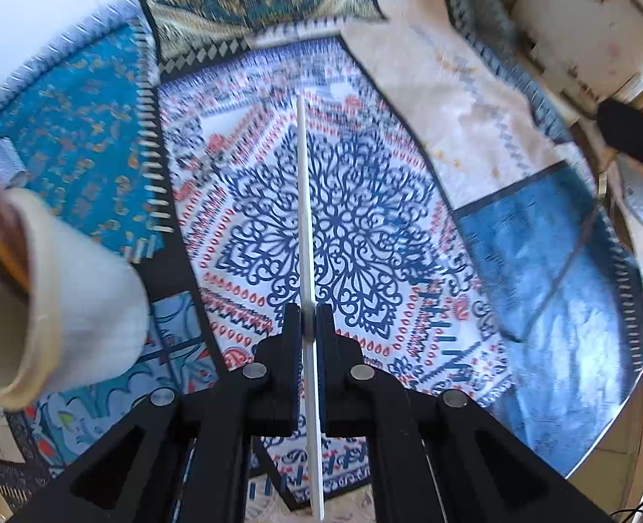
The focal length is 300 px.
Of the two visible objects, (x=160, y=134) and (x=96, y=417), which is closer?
(x=96, y=417)

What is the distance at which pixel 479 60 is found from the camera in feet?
0.787

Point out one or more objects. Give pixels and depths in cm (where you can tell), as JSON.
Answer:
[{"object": "thin white stick", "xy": [305, 198], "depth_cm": 13.1}, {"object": "cream holder", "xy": [53, 305]}, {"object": "patterned cloth", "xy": [334, 227], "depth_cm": 17.7}]

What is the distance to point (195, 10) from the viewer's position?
0.191 meters

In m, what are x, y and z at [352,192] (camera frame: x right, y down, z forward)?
(0.020, -0.044, 0.184)

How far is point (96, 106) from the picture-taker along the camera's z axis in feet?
0.588

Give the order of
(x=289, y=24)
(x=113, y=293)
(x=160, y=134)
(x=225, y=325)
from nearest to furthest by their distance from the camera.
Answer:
(x=113, y=293) → (x=225, y=325) → (x=160, y=134) → (x=289, y=24)

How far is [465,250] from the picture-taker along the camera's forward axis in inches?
7.24

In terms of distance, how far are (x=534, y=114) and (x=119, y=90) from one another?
15.74 inches

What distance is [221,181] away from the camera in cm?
17.4

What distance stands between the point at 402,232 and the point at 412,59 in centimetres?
17.5

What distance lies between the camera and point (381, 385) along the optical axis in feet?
0.245

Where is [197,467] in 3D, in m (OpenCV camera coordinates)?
(-0.024, 0.042, 0.045)

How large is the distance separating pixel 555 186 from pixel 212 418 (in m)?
0.302

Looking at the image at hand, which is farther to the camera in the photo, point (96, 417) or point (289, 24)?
point (289, 24)

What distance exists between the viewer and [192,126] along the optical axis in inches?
7.17

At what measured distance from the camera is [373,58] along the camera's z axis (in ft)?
0.703

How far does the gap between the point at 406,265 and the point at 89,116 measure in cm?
28.2
